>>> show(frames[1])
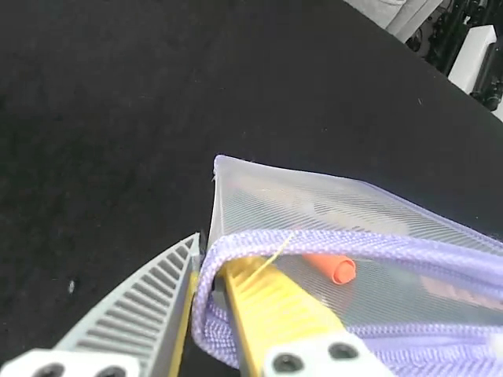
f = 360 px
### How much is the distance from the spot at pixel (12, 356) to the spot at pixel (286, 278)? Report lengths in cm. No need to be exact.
24

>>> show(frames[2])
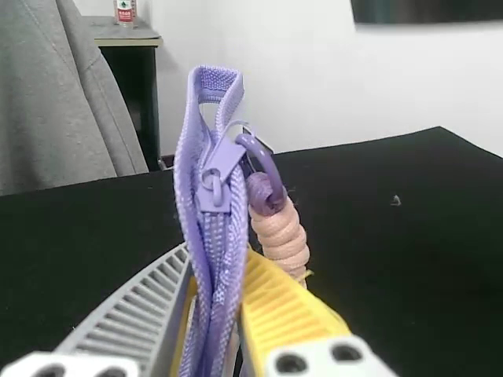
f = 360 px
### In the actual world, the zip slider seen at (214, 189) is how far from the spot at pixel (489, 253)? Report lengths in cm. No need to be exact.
40

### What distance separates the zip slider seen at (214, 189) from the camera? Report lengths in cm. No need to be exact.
11

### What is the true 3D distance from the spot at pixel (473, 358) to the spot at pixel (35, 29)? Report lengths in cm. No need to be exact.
55

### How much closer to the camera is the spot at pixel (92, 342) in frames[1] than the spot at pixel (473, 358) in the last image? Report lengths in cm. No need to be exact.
20

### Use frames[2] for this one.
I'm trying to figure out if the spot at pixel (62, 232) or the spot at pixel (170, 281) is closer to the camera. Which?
spot at pixel (170, 281)

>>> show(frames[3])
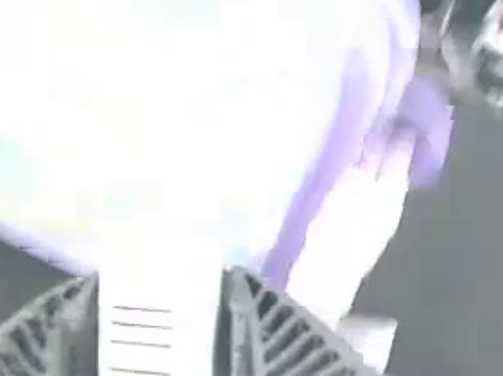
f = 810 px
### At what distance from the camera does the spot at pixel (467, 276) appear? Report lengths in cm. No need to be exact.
36

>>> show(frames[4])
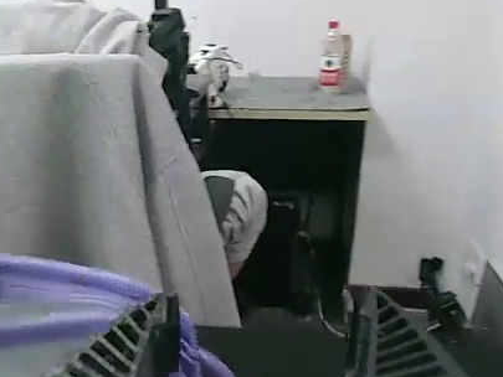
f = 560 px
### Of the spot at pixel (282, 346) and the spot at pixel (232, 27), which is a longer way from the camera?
spot at pixel (232, 27)

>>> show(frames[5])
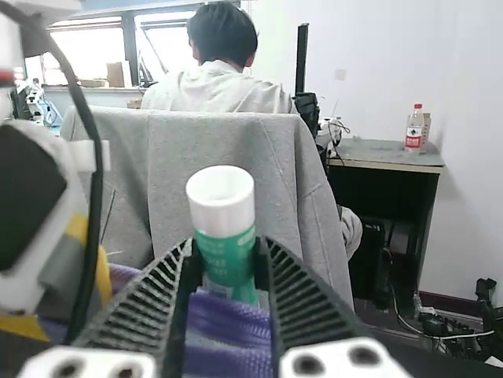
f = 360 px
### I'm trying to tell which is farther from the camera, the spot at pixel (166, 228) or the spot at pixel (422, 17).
spot at pixel (422, 17)

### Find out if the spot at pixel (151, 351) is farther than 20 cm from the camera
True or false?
false

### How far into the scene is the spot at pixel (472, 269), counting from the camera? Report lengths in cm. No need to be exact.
151

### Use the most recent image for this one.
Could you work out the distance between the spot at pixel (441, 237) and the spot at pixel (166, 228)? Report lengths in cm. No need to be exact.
138

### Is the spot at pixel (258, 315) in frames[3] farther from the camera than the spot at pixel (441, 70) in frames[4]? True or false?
false

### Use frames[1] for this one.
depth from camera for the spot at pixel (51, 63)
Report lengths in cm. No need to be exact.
27

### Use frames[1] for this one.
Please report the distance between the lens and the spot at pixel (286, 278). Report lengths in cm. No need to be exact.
10

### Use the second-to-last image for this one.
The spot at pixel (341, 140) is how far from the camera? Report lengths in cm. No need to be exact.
166

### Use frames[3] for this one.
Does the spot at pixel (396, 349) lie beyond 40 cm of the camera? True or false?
false

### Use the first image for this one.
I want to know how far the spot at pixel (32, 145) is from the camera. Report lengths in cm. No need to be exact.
26

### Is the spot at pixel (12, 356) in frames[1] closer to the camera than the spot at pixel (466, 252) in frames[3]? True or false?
true

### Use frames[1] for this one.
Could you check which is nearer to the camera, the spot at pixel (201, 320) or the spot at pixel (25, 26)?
spot at pixel (201, 320)

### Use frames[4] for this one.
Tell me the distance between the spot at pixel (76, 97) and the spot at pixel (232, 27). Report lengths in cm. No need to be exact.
129

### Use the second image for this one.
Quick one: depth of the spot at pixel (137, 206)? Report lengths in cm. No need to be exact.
43

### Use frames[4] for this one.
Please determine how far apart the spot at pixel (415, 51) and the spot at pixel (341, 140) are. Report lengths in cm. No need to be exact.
31

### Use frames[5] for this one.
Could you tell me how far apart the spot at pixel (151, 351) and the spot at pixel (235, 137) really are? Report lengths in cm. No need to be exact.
47

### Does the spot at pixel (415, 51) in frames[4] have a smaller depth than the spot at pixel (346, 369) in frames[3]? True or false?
false

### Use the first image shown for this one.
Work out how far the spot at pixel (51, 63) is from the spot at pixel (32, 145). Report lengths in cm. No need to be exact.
6

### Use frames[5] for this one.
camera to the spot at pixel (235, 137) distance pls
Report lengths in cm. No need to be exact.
54

